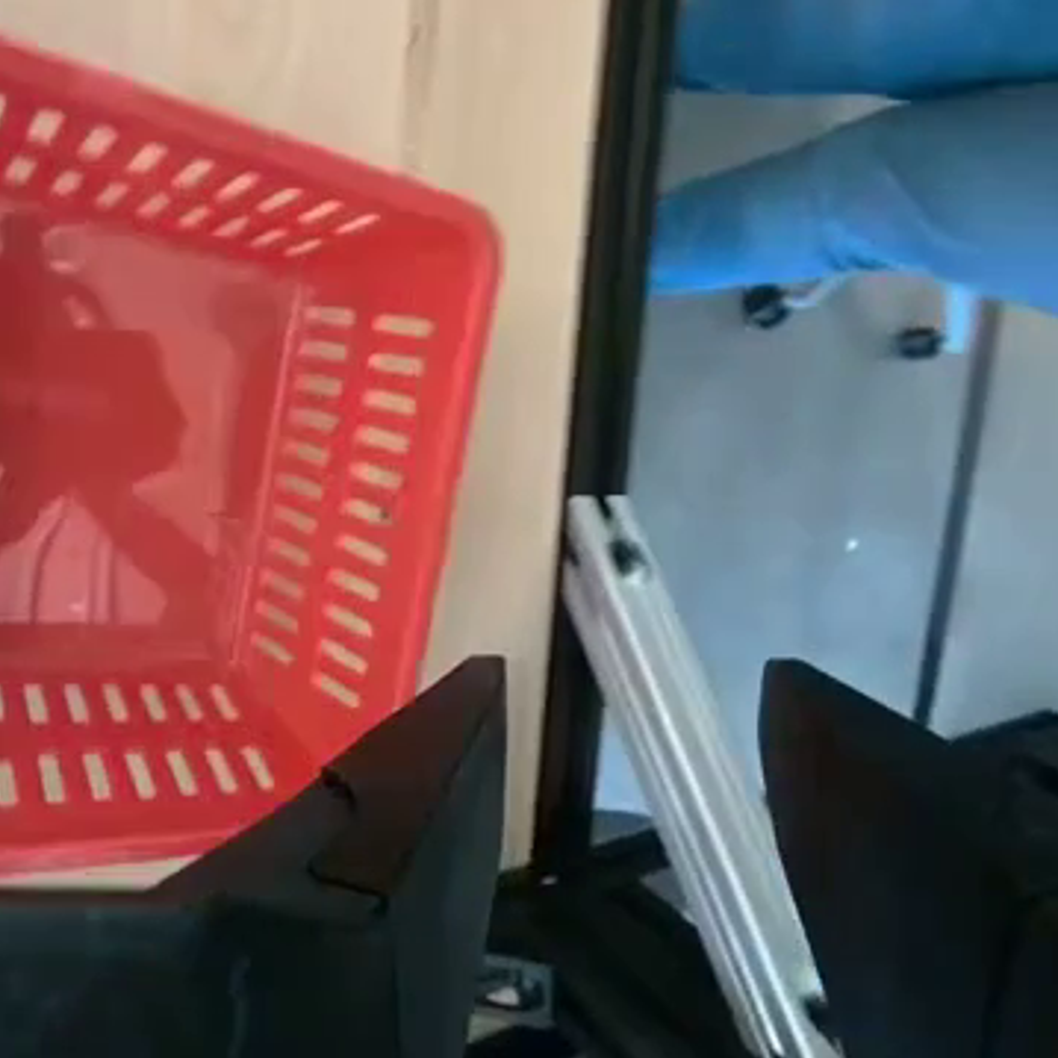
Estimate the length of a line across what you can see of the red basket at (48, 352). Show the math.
True span ≈ 12.0 cm
Edge pixels: (54, 60), (54, 864)
Span in the image = 864 - 60 = 804 px
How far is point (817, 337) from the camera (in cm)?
112.5
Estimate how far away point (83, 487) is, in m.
0.195
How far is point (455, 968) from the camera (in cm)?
7.7
